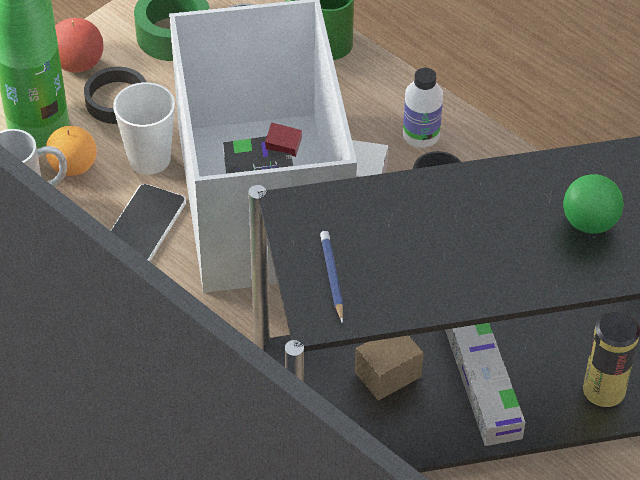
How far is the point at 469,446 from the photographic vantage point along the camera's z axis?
7.158 ft

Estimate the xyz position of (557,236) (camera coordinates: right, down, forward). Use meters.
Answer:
(0.269, -0.004, 2.026)

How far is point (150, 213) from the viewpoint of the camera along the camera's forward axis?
2.422 m

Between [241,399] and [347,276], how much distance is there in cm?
24.5

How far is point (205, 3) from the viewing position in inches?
103.58

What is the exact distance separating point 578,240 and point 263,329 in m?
0.445

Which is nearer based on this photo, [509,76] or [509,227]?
[509,227]

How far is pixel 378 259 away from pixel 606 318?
318 mm

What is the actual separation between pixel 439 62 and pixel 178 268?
1.336 meters

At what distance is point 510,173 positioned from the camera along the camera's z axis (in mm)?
2087

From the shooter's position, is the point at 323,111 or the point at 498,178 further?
the point at 323,111

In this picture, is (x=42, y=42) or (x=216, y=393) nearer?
(x=216, y=393)

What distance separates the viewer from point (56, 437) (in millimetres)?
2291

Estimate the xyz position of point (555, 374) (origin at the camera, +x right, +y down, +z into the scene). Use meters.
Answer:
(0.296, 0.169, 2.252)

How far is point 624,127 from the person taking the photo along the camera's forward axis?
11.364 ft

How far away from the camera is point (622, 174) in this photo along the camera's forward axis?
208.7cm

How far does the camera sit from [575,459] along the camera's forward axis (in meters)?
2.183
